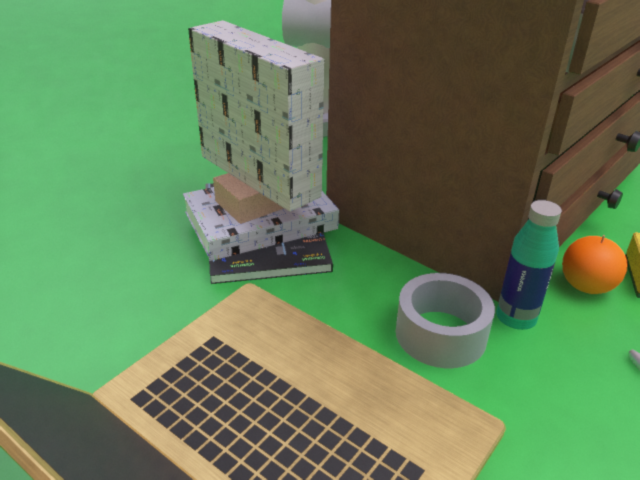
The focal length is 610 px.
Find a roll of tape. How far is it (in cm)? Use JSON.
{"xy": [438, 338], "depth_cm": 62.1}
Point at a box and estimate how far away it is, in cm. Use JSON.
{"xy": [260, 111], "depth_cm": 69.9}
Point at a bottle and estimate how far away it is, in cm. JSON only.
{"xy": [530, 267], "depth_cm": 64.3}
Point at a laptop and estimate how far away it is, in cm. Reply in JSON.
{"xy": [247, 409], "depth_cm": 57.9}
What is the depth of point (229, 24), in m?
0.759
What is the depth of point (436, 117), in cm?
67.6
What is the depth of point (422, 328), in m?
0.625
